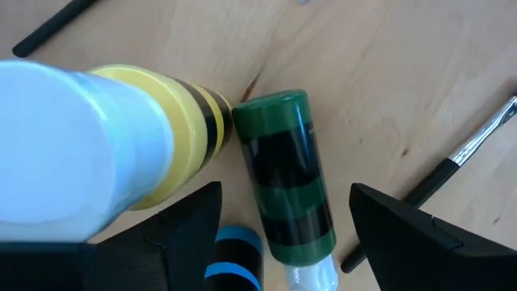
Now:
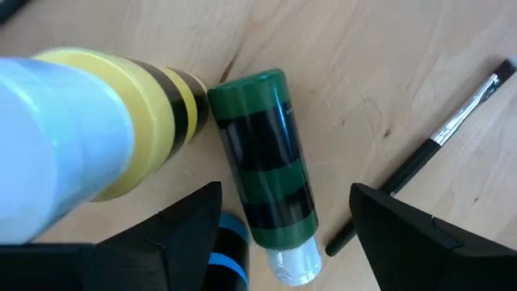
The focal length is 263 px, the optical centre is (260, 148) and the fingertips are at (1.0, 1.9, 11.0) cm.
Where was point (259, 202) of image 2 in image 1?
[278, 218]
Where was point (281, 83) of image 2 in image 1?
[304, 104]
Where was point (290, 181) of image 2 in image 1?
[309, 200]
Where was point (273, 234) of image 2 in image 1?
[290, 250]
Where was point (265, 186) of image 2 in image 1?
[285, 203]
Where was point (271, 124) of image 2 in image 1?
[293, 144]
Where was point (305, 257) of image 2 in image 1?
[322, 274]
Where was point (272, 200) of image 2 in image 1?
[291, 218]
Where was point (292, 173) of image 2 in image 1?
[311, 192]
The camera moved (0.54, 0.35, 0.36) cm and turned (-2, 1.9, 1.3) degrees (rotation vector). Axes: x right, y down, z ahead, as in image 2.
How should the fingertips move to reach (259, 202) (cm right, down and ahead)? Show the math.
In image 1: (278, 218)
Lens distortion: small
Corrected for the turn = (278, 218) rotated by (2, -1.9, -1.3) degrees = (271, 208)
Shift in x = 271 - 259 = 12 px
Pixels from centre = 271 - 260 = 11 px
Depth = (focal length · move right - pixels from centre · move ahead) / shift = (263 · 0.54 - 11 · 0.36) / 12 = (142.02 - 3.96) / 12 = 138.06 / 12 = 11.5 cm
Right of the camera = (x - centre x) · depth / focal length = (259 - 260) · 11.5 / 263 = 0.0 cm
Down from the camera = (y - centre y) · depth / focal length = (202 - 148) · 11.5 / 263 = 2.4 cm
From the fingertips = (right, down, depth) - fingertips = (0.0, 2.4, 11.5) - (1.0, 1.9, 11.0) = (-1.0, 0.5, 0.5) cm
Between the fingers? yes
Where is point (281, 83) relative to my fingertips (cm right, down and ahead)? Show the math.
In image 1: (304, 104)
Lens distortion: small
Corrected for the turn = (304, 104) rotated by (2, -1.9, -1.3) degrees = (294, 94)
Shift in x = 294 - 281 = 13 px
Pixels from centre = 294 - 260 = 34 px
Depth = (focal length · move right - pixels from centre · move ahead) / shift = (263 · 0.54 - 34 · 0.36) / 13 = (142.02 - 12.24) / 13 = 129.78 / 13 = 10.0 cm
Right of the camera = (x - centre x) · depth / focal length = (281 - 260) · 10.0 / 263 = 0.8 cm
Down from the camera = (y - centre y) · depth / focal length = (83 - 148) · 10.0 / 263 = -2.5 cm
From the fingertips = (right, down, depth) - fingertips = (0.8, -2.5, 10.0) - (1.0, 1.9, 11.0) = (-0.2, -4.4, -1.0) cm
Between the fingers? no
